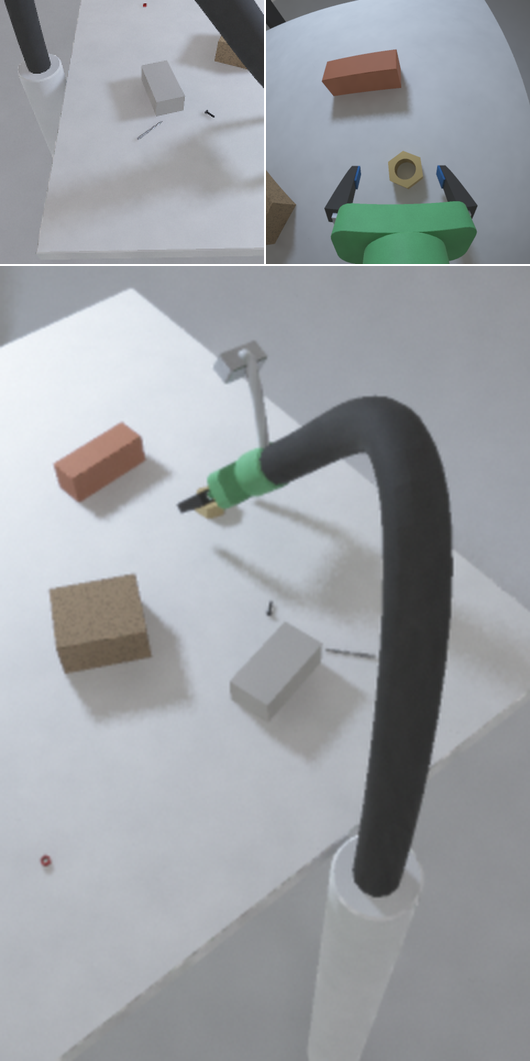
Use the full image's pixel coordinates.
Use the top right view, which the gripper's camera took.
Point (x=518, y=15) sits 144.4 cm from the camera.
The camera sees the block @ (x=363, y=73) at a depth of 23.5 cm.
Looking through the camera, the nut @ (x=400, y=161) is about 21.2 cm away.
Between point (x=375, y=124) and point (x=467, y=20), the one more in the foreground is point (x=375, y=124).
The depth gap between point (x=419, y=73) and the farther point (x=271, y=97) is 4.1 cm.
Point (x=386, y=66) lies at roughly 23.3 cm from the camera.
